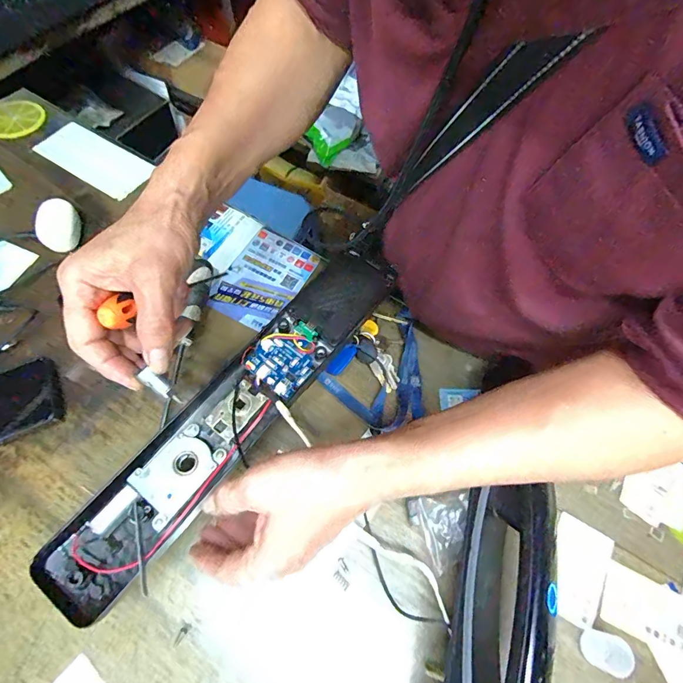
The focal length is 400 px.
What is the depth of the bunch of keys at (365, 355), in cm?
44.7
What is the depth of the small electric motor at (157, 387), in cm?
27.2
